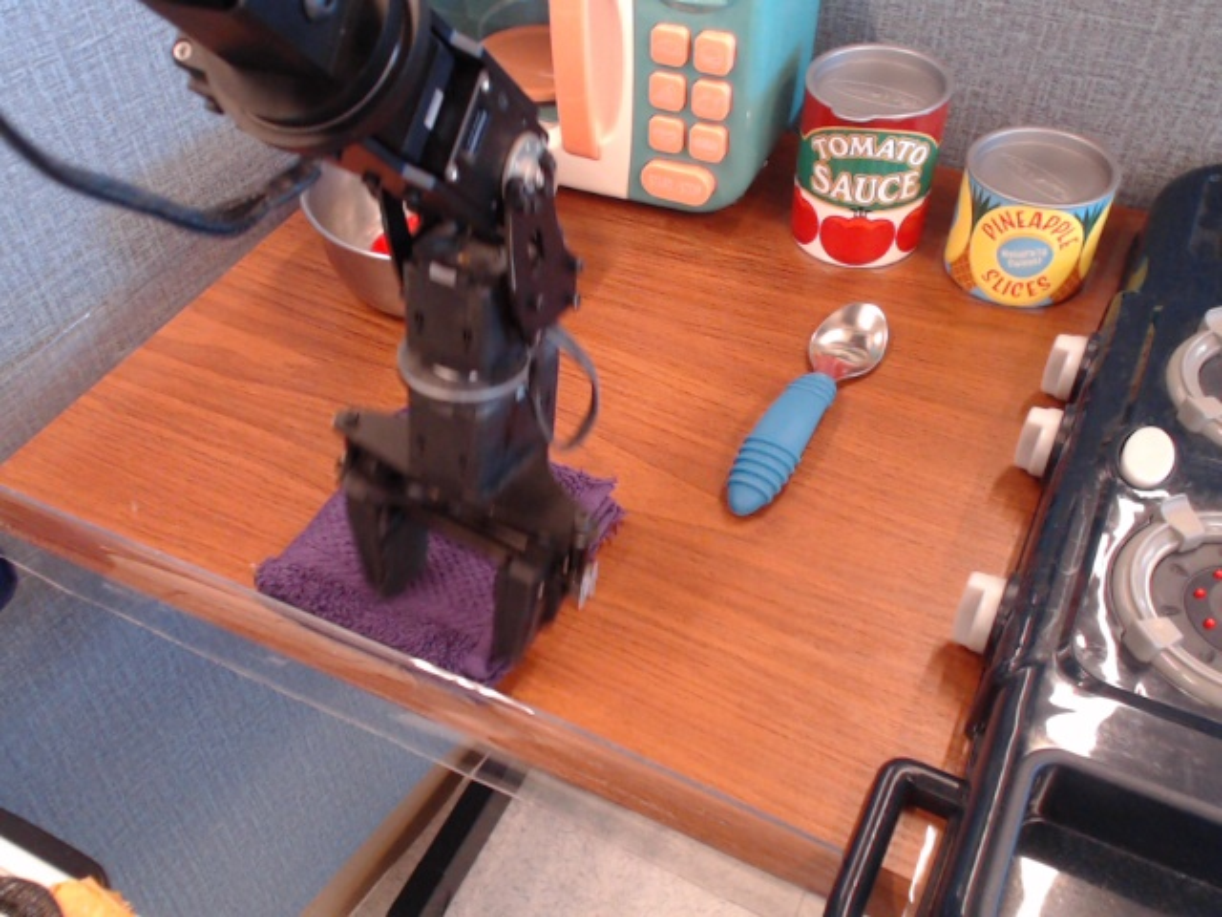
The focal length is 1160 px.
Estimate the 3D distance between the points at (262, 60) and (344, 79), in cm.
1.7
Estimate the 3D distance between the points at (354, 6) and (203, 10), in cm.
2.9
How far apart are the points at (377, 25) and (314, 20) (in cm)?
1.3
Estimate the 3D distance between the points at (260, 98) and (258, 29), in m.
0.02
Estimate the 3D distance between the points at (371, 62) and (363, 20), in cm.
0.8
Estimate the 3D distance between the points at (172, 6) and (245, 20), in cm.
1.6
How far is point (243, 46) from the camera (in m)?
0.22
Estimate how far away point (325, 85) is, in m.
0.23
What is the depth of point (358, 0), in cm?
22.4
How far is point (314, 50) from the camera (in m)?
0.22
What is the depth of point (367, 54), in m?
0.23
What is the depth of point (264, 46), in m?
0.22
